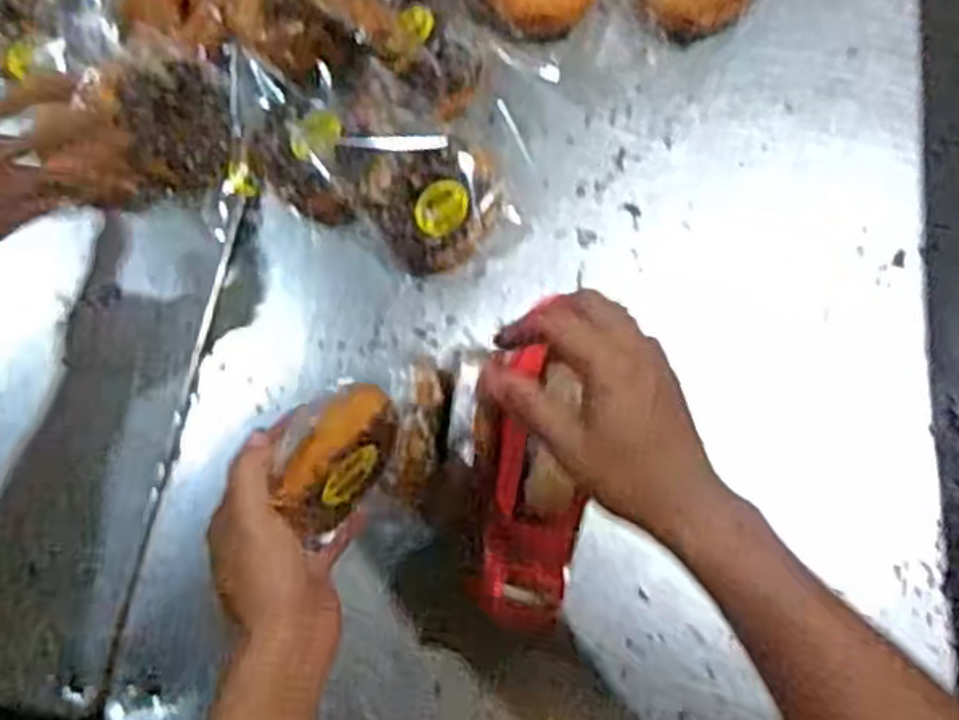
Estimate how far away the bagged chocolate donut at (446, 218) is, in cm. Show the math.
Opposite edges: (363, 207), (507, 207)
Actual size ~ 10.6 cm
Size in the image = 507 - 363 = 144 px
Focal length ~ 1010 px
Distance = focal length * actual size / size in the image = 1010 * 10.6 / 144 = 74.3 cm
